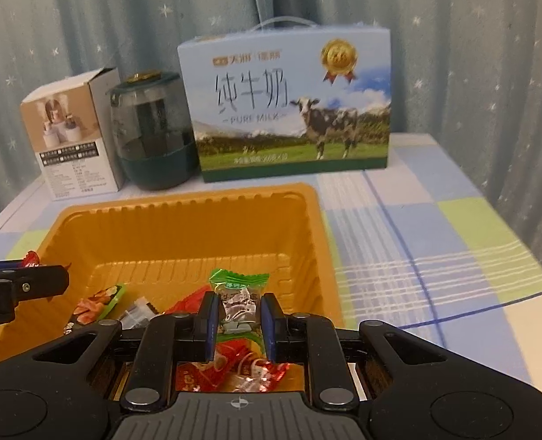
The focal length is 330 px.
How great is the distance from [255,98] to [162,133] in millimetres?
130

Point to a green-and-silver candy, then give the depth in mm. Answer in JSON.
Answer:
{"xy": [238, 295], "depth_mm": 141}

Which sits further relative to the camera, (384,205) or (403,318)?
(384,205)

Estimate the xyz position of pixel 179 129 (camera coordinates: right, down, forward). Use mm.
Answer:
(-121, -123, 423)

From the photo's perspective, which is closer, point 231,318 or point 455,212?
point 231,318

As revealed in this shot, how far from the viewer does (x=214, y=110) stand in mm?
413

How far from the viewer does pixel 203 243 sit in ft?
1.066

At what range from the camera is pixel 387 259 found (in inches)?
12.64

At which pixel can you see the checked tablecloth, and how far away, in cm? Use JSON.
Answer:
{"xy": [438, 251], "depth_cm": 32.0}

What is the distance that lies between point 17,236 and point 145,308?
1.033 ft

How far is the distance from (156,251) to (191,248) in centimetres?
3.9

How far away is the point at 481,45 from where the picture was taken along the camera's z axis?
1.660 ft

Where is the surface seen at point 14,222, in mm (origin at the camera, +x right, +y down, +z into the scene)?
(-426, 4, 433)

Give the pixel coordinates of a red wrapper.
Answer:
[219,367]

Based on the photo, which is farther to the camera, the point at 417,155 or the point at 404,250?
the point at 417,155

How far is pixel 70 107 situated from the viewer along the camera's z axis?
0.393 metres

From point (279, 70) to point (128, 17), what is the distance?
38.3cm

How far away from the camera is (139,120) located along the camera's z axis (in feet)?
1.307

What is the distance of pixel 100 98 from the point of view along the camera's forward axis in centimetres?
41.6

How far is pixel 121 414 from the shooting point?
0.050m
